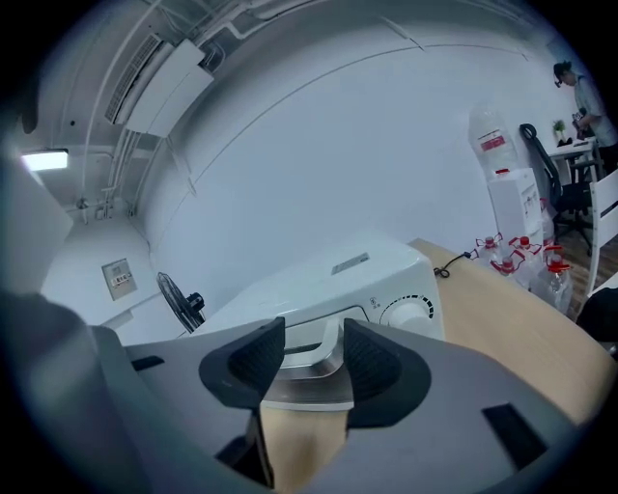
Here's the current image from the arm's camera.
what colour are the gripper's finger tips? black
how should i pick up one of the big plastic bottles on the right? lift it by the red handle near the top and keep it upright.
Say whether the point at column 289, row 139 is located less than 60 centimetres from the camera that shot this. Yes or no? no
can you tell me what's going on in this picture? a gripper is reaching toward a small white appliance with a handle and a dial on a wooden table, in a white-walled room with a person, chairs and plastic bottles in the background.
